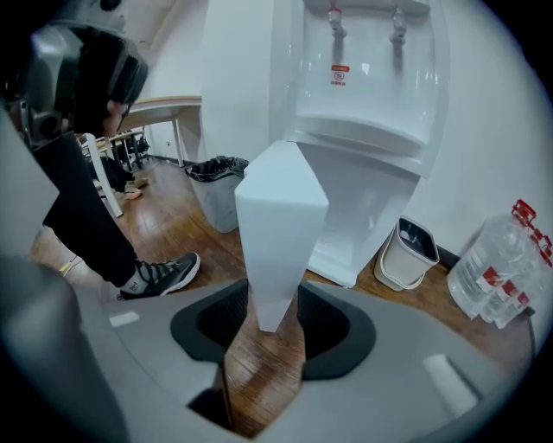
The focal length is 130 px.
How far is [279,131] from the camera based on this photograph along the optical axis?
499 mm

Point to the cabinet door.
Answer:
(281, 216)

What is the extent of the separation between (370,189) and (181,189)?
118.8cm

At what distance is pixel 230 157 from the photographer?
1.837ft

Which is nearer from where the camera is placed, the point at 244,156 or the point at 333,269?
the point at 333,269

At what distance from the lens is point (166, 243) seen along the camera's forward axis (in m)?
0.476

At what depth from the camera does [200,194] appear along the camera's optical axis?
0.445 meters

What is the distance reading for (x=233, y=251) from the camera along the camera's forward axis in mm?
484

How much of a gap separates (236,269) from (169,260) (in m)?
0.281

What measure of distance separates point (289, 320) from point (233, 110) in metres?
0.832

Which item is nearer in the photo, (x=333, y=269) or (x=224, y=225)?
(x=333, y=269)

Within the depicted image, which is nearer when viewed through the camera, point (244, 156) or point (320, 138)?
point (320, 138)

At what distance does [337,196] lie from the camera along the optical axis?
31.5 centimetres

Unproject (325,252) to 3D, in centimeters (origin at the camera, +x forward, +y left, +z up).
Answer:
(42.0, -16.8, -11.6)

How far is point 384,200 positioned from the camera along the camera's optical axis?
0.812 feet

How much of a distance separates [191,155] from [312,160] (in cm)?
174.7

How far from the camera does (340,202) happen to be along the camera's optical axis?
31.8 cm

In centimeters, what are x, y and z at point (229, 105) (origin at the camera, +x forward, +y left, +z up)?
(47.8, 21.9, 53.0)
